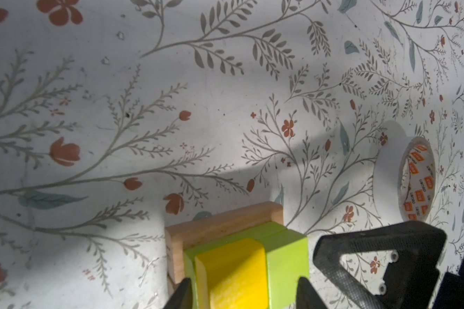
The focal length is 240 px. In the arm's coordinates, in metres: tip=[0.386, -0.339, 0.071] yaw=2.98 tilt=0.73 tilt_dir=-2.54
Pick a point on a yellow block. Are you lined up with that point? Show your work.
Yellow block: pixel (235, 287)
Spot straight below the gripper: (228, 282)
Gap right in the picture: about 0.003 m
Gap up in the picture: about -0.002 m
Picture right, in the arm's axes = (cos(yaw), sin(yaw)) = (cos(2.98), sin(2.98)) = (-0.987, 0.161)
Picture up, in the arm's axes = (-sin(yaw), cos(yaw)) = (-0.161, -0.987)
Move = gap right * picture right + gap up * picture up = 0.003 * (-0.987, 0.161) + (-0.002) * (-0.161, -0.987) = (-0.003, 0.002) m
Goal = tip + move = (0.386, -0.339) + (-0.003, 0.002) = (0.383, -0.337) m
Distance to move = sqrt((-0.003)^2 + 0.002^2) = 0.004 m
Lined up (within 0.02 m)? 0.004 < 0.02, so yes
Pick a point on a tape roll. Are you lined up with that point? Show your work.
Tape roll: pixel (412, 180)
Spot straight below the gripper: (228, 282)
Gap right in the picture: about 0.279 m
Gap up in the picture: about 0.026 m
Picture right, in the arm's axes = (cos(yaw), sin(yaw)) = (cos(2.98), sin(2.98)) = (-0.987, 0.161)
Picture up, in the arm's axes = (-sin(yaw), cos(yaw)) = (-0.161, -0.987)
Move = gap right * picture right + gap up * picture up = 0.279 * (-0.987, 0.161) + 0.026 * (-0.161, -0.987) = (-0.280, 0.019) m
Goal = tip + move = (0.386, -0.339) + (-0.280, 0.019) = (0.106, -0.320) m
Distance to move = sqrt((-0.280)^2 + 0.019^2) = 0.281 m
Lined up (within 0.02 m)? 0.281 >= 0.02, so no
